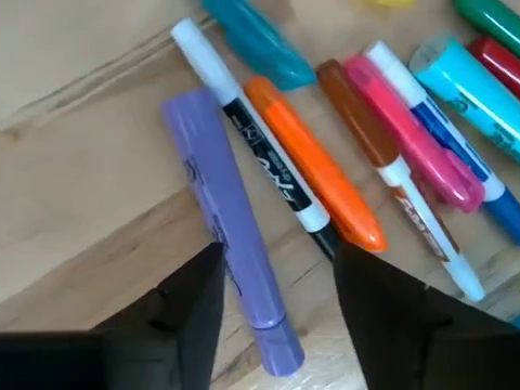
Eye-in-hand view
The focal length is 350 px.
Query: If this photo were printed on clear film and viewed from the back, would the orange marker near <353, 216> be on the left or right of the purple marker near <192, 109>?
Result: left
Query: Someone told to hand over the right one of the orange marker near <353, 216> and the purple marker near <192, 109>, as seen in this photo, gives the orange marker near <353, 216>. Was that wrong?
Result: no
Query: With y measured upward from the image's bottom edge, is the y of the orange marker near <353, 216> less than the y of the purple marker near <192, 109>?
Result: yes
